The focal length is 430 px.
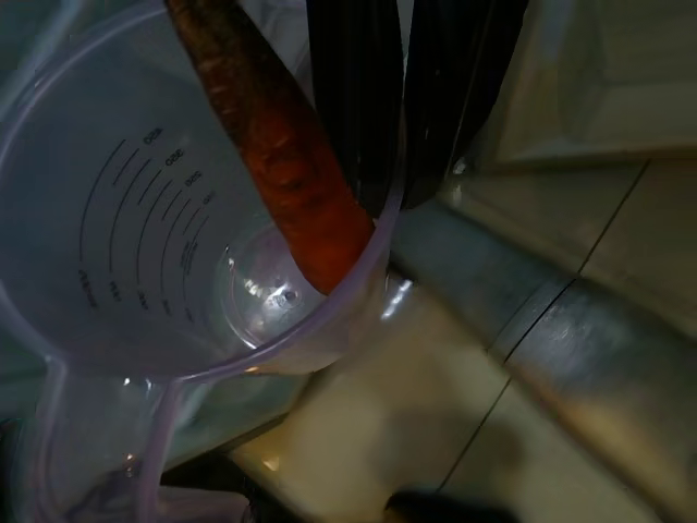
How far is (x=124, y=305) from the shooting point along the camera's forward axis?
14.4 cm

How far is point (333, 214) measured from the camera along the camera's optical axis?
102mm

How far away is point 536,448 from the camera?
2.056 feet

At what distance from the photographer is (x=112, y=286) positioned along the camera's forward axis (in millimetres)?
144

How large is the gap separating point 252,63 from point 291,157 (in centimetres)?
2.0

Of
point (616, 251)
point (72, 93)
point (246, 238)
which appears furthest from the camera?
point (616, 251)

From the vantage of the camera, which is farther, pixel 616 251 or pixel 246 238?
pixel 616 251

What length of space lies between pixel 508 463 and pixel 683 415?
19.22 inches

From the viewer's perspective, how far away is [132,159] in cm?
15.1

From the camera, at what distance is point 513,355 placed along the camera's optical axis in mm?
252

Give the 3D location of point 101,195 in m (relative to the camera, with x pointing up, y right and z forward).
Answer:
(0.025, -0.084, 0.146)

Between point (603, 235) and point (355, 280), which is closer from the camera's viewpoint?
point (355, 280)

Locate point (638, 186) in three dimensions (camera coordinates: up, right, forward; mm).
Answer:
(123, 432, 633)

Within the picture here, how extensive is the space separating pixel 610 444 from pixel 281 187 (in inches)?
8.49

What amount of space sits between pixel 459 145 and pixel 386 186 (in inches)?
0.63

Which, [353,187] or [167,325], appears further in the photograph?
[167,325]

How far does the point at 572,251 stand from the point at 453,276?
45.0 cm

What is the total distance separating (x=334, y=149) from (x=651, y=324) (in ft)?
0.727

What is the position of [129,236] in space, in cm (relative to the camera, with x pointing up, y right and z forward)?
(1.2, -7.9, 15.5)

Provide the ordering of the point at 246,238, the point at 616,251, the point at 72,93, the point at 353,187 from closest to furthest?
the point at 353,187 → the point at 72,93 → the point at 246,238 → the point at 616,251

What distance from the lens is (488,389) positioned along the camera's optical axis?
2.151ft

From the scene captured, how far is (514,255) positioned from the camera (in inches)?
10.47

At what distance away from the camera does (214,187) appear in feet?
0.569
